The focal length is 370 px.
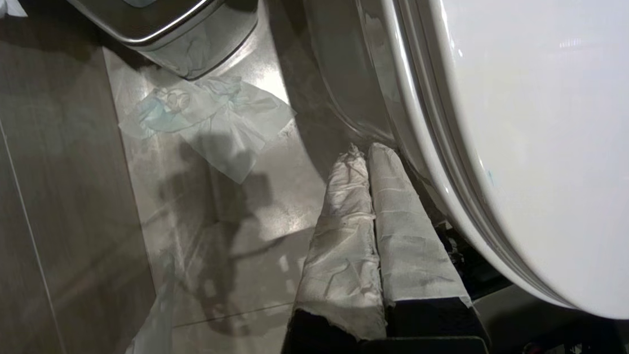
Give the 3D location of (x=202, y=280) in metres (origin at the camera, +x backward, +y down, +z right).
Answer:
(-0.666, 0.188, -0.202)

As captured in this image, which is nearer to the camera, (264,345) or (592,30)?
(592,30)

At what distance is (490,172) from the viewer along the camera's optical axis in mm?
222

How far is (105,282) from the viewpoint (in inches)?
19.04

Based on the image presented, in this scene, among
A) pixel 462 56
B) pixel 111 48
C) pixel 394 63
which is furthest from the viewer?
pixel 111 48

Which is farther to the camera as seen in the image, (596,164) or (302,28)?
(302,28)

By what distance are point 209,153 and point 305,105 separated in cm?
18.8

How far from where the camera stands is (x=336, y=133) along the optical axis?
670 mm

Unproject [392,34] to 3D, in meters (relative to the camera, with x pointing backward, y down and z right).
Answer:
(-0.233, -0.092, 0.050)

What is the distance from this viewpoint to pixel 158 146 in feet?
2.068

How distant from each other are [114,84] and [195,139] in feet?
0.503

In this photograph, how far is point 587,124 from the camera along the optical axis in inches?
8.96

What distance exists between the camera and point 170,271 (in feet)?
2.150

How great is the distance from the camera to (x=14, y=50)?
37.7 cm

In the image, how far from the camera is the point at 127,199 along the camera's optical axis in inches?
23.53

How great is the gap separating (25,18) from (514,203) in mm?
505

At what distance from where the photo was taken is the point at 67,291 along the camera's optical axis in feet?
1.298

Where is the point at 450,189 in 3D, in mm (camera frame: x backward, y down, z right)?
(-258, 9, 97)

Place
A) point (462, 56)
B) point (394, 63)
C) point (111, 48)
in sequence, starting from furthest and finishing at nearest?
1. point (111, 48)
2. point (394, 63)
3. point (462, 56)

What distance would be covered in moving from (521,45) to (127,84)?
0.594 metres

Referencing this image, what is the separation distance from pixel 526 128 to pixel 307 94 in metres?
0.473

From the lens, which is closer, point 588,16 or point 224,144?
point 588,16

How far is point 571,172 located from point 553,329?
386 mm
